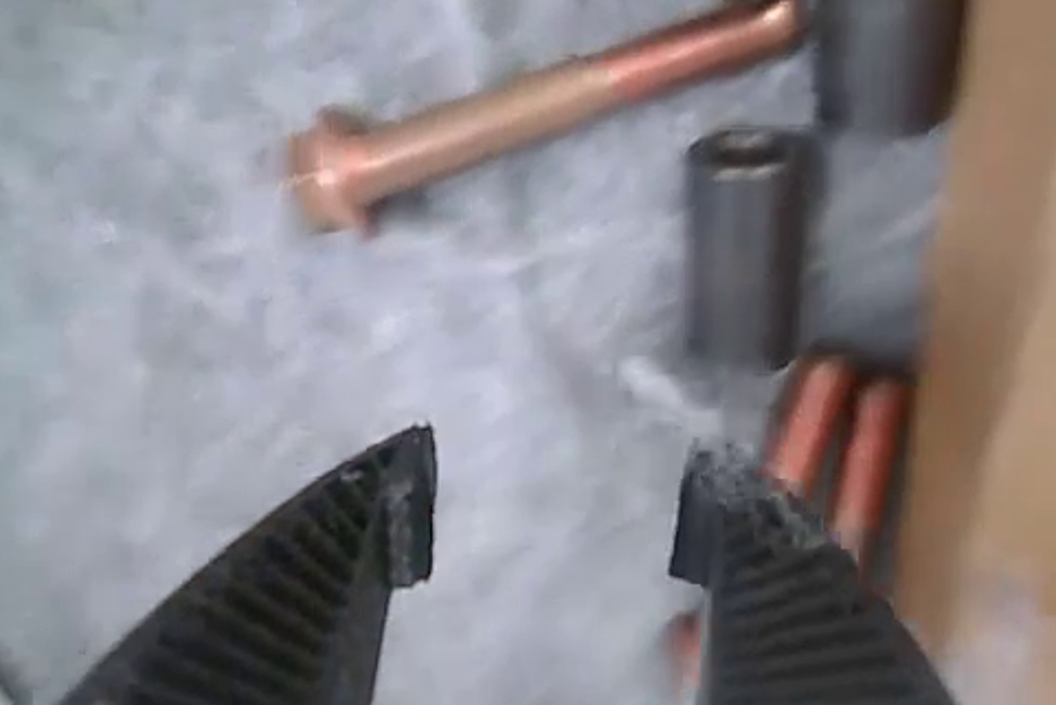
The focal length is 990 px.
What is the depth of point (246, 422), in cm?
18.4
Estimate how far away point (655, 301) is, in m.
0.172
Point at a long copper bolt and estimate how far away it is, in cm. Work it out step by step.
Pixel: (538, 108)
Edge pixels: (293, 191), (737, 6)
Apparent size = sqrt((737 - 293)**2 + (191 - 6)**2) = 481 px
True size ~ 7.5 cm
Distance from the camera = focal length * true size / apparent size = 990 * 7.5 / 481 = 15.4 cm
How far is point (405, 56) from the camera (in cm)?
15.5
